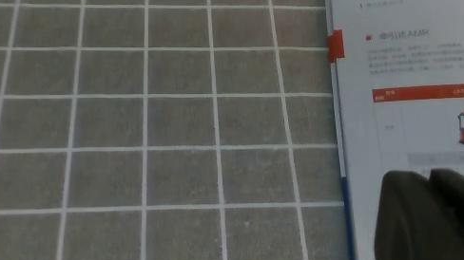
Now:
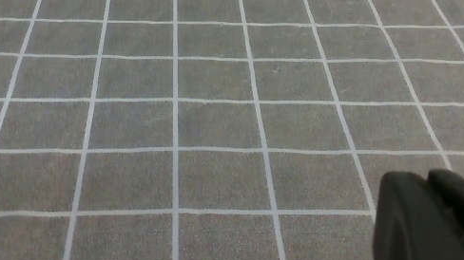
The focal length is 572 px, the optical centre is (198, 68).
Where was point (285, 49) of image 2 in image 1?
[260, 187]
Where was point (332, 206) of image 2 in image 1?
out of view
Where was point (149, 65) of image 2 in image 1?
[120, 217]
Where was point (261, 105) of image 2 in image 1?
out of view
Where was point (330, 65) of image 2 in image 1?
[304, 209]
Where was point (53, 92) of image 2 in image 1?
out of view
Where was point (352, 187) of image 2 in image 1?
out of view
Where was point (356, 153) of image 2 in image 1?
out of view
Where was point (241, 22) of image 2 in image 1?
[215, 144]
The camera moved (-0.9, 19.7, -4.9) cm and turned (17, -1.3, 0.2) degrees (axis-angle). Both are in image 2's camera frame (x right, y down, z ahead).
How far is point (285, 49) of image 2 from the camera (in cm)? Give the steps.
Match in image 1: (260, 187)
Lens distortion: small
With the camera's turn undone = (260, 187) rotated by (-17, 1.3, -0.2) degrees = (282, 382)
Parallax in y = 382 − 49 = 333 px
Pixels from centre = 382 − 68 = 314 px
Depth = (focal length × move down − pixels from centre × move ahead) / parallax = (572 × 19.7 − 314 × (-4.9)) / 333 = (11268.4 − (-1538.6)) / 333 = 12807 / 333 = 38.5 cm
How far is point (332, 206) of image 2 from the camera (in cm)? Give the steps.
Match in image 1: out of view, so can't triangulate
Depth ≈ 29.0 cm
